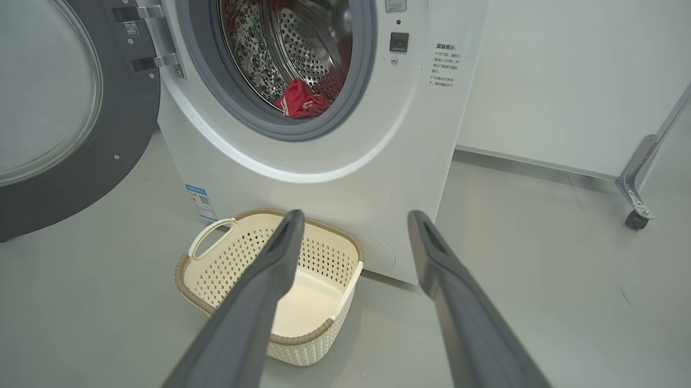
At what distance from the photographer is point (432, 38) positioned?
284mm

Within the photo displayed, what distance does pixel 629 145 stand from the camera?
2.319ft

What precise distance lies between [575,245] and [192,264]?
860 millimetres

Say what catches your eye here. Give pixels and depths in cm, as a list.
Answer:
- basket (187, 291): 36.3 cm
- caster (636, 221): 68.1 cm

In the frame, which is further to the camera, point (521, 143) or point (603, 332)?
point (521, 143)

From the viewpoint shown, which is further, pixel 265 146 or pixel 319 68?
pixel 319 68

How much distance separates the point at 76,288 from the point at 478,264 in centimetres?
87.3

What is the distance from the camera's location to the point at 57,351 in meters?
0.43

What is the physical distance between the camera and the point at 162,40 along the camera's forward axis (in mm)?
410

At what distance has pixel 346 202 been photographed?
45.6 cm

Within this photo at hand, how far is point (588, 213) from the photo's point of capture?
29.56 inches

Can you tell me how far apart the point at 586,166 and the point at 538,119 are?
220 millimetres

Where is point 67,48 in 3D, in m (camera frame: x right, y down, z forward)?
(-0.343, -0.206, 0.304)

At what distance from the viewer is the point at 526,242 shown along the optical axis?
2.163 feet

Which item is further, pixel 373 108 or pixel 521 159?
pixel 521 159

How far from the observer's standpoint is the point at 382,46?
32.0 centimetres

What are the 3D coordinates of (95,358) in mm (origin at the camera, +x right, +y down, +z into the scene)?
(-420, 243, 424)

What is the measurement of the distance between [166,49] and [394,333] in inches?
24.42
